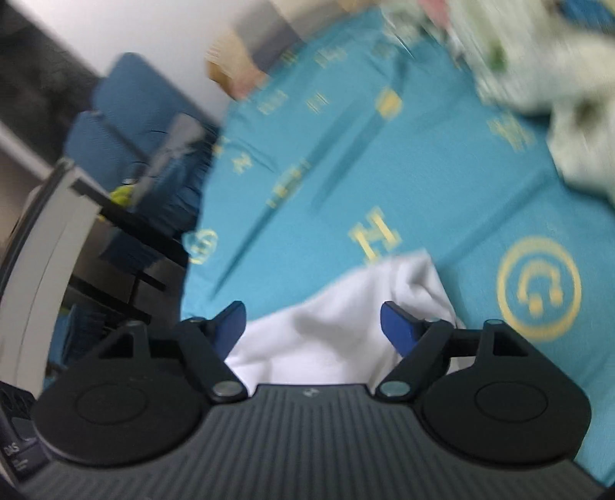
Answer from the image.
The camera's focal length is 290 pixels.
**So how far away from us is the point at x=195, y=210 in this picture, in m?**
About 1.088 m from the camera.

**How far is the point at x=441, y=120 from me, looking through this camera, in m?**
Somewhere near 0.306 m.

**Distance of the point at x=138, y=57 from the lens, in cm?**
Maybe 90.8 cm.

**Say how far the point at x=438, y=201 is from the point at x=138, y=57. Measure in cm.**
I get 135.9 cm.

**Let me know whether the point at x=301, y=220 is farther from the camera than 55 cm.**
no

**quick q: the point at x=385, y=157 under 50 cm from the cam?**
yes

